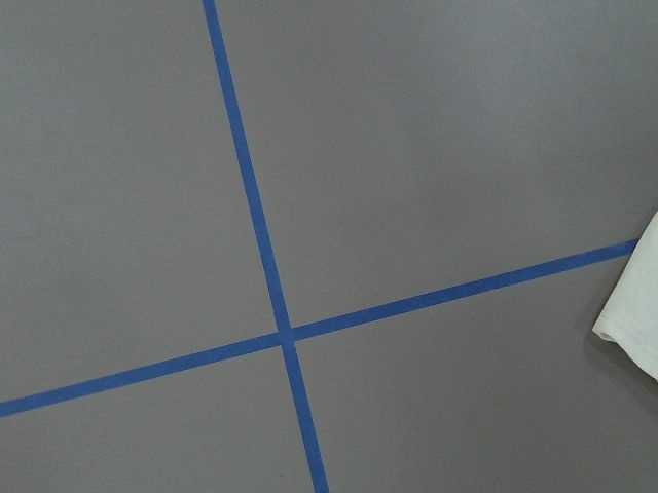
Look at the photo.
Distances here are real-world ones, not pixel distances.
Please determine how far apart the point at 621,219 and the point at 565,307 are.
3 inches
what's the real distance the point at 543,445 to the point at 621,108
11 inches
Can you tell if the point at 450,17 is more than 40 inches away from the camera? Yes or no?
no
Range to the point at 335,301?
14 inches
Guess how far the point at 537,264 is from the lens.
14 inches
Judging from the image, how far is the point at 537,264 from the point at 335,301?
6 inches
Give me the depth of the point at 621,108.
15 inches
